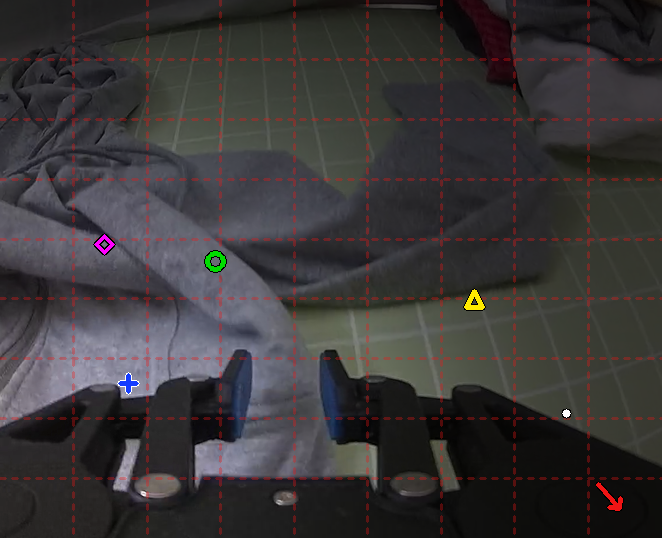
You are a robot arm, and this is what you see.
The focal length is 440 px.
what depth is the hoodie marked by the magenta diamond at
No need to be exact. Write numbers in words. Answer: twenty centimetres
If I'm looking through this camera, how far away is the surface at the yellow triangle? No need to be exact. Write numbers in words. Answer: twenty-four centimetres
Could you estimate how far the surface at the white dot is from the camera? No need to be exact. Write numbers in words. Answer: twenty centimetres
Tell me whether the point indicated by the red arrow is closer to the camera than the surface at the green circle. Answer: yes
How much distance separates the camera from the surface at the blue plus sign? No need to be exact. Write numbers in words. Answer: eighteen centimetres
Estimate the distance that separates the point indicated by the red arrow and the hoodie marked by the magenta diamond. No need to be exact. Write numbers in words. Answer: twenty-two centimetres
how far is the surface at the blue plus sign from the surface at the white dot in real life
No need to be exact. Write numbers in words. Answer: twenty-two centimetres
